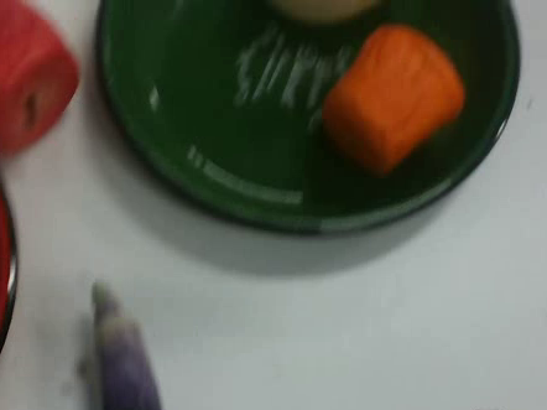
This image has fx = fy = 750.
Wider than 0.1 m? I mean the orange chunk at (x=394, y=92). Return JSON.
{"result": false}
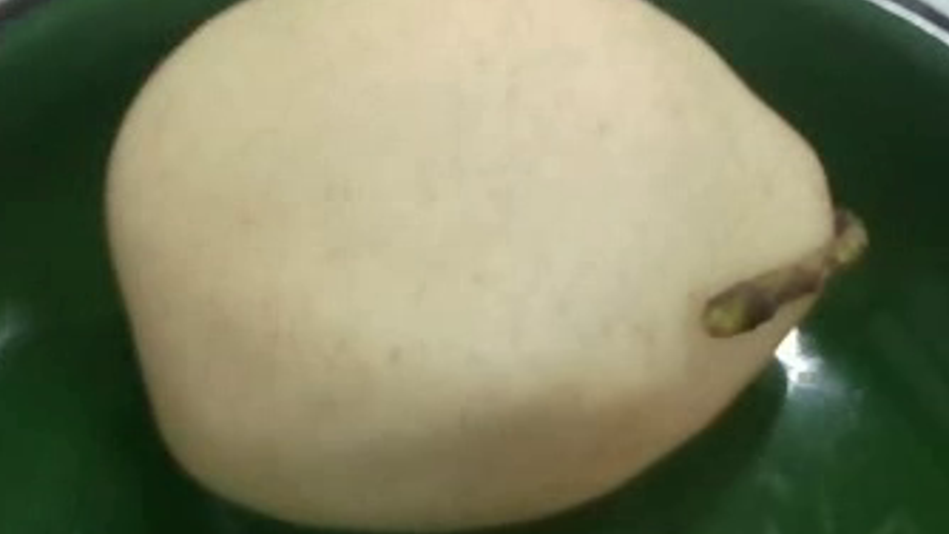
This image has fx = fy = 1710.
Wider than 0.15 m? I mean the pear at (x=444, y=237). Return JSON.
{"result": false}
